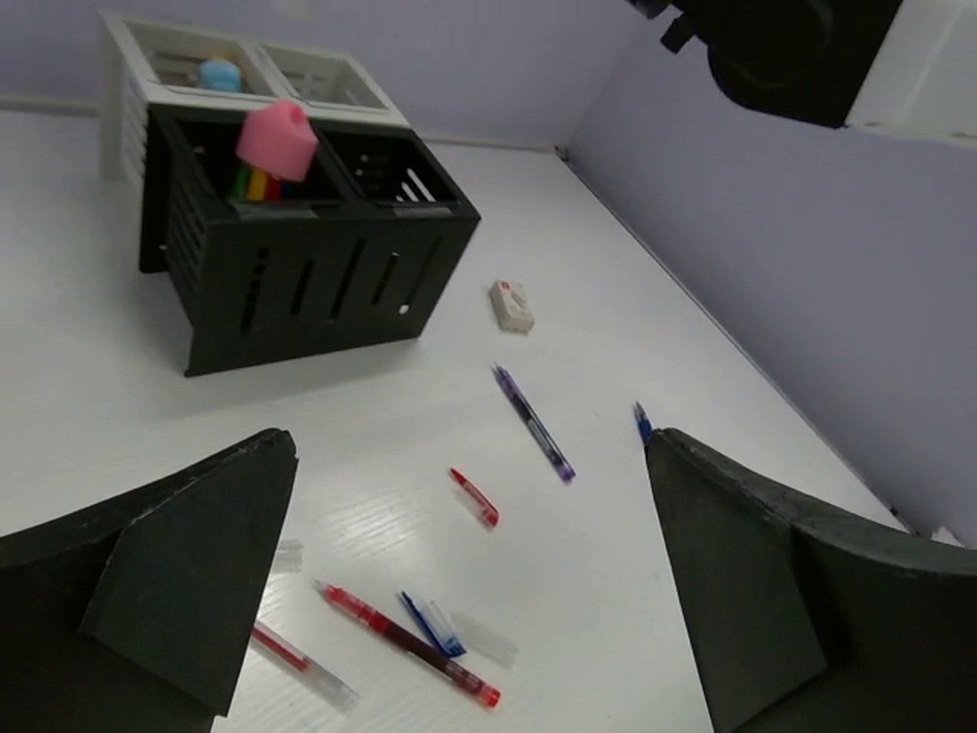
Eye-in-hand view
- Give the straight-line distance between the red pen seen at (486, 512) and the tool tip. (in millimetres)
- 279 mm
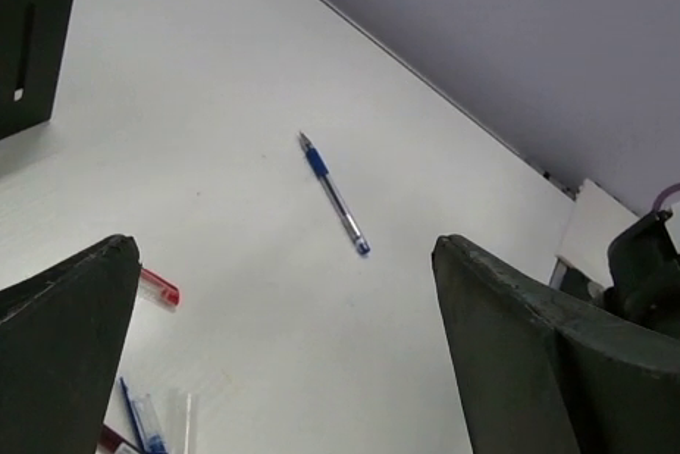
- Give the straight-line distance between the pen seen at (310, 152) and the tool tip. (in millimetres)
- 386 mm
